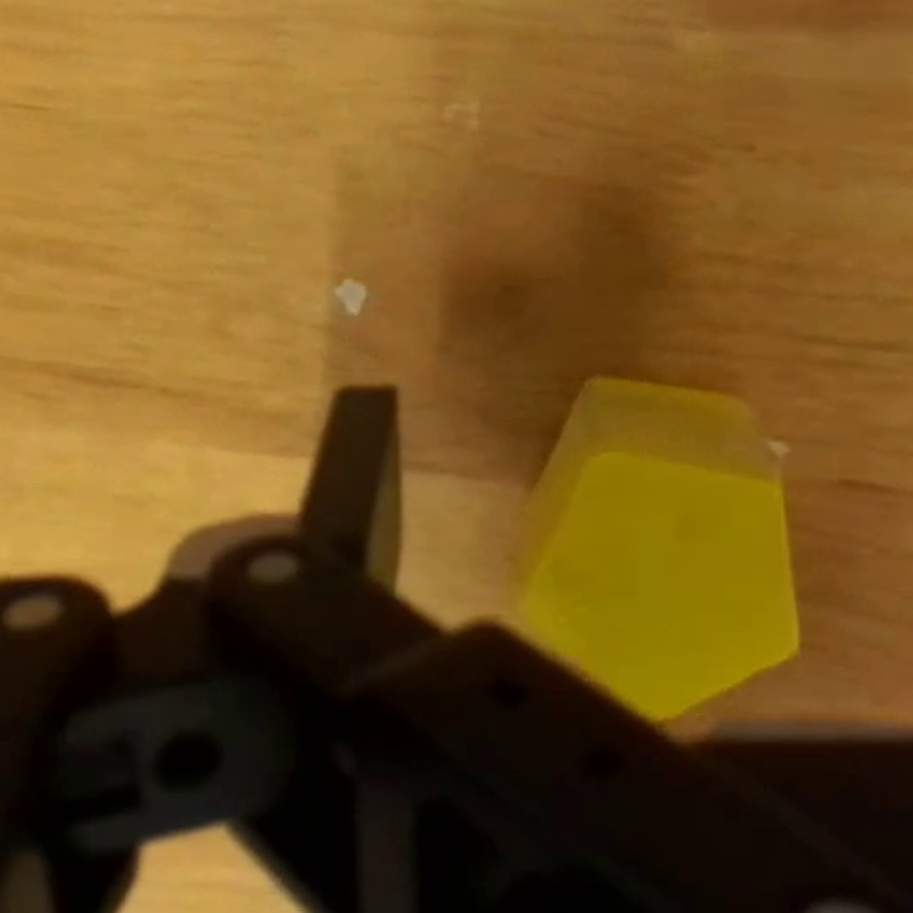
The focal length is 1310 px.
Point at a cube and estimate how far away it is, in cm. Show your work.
Pixel: (664, 576)
Opposite edges: (532, 535), (792, 569)
Size in pixels = √((792 - 532)² + (569 - 535)²) = 262 px
Real size ≈ 3.6 cm
Distance = focal length · real size / size in pixels = 1310 · 3.6 / 262 = 18.0 cm
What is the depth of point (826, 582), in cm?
22.2
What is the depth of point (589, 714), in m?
0.09
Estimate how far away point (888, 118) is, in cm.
20.3
